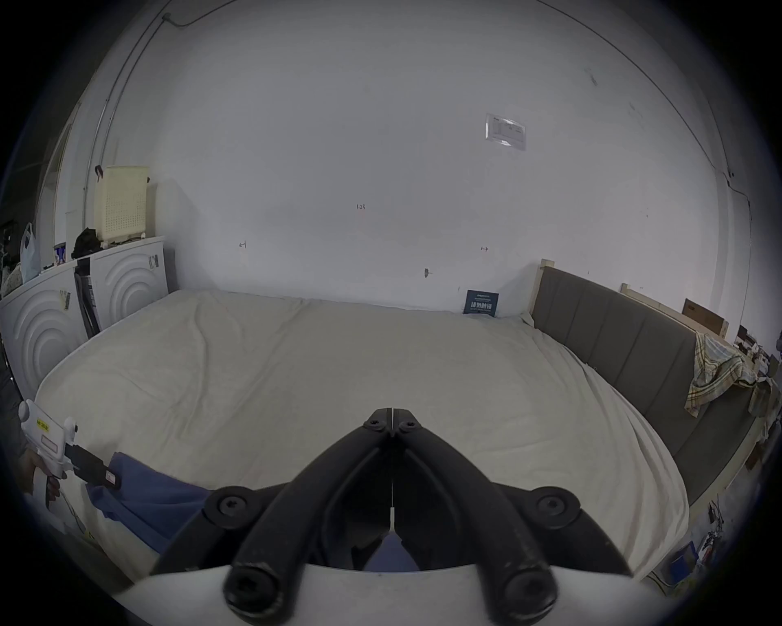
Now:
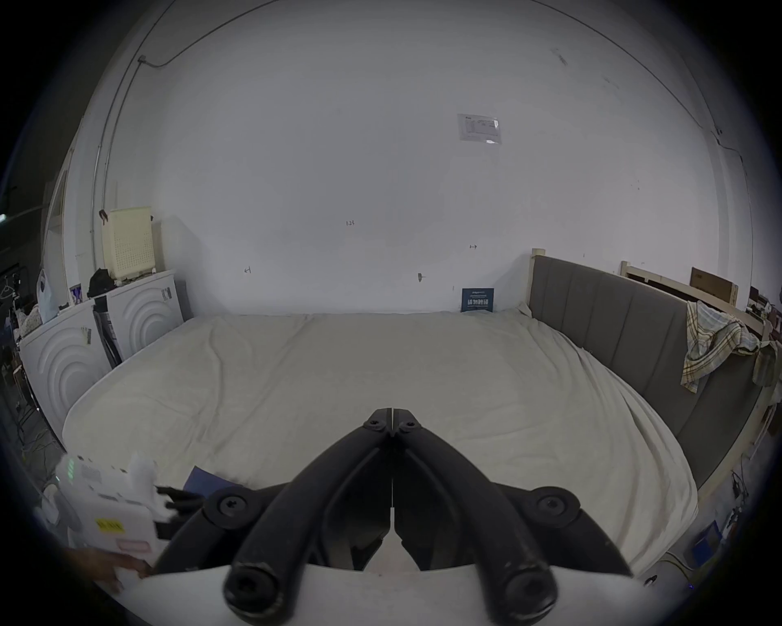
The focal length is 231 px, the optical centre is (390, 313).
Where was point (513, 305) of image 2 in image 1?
[515, 313]
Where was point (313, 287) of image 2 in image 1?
[312, 270]
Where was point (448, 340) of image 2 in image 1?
[454, 342]
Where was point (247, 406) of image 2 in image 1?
[236, 398]
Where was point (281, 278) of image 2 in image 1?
[278, 258]
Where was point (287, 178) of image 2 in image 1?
[299, 152]
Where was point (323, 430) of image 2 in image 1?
[326, 435]
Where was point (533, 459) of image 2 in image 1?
[549, 473]
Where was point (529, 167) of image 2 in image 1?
[548, 178]
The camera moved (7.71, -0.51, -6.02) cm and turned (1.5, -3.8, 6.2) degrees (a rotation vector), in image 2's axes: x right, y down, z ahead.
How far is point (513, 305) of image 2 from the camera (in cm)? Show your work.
Match in image 1: (515, 313)
Lens distortion: too large to triangulate
Estimated depth: about 117.9 cm
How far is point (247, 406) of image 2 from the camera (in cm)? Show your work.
Match in image 1: (236, 398)
Lens distortion: too large to triangulate
Estimated depth: about 49.5 cm
